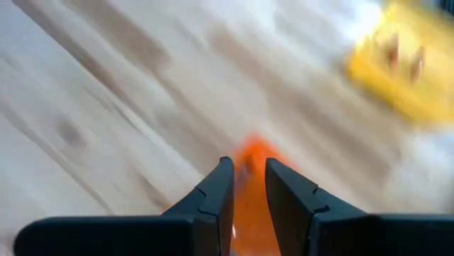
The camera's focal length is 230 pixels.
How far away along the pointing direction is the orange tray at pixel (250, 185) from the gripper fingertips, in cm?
12.3 cm

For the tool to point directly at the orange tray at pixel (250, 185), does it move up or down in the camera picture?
down

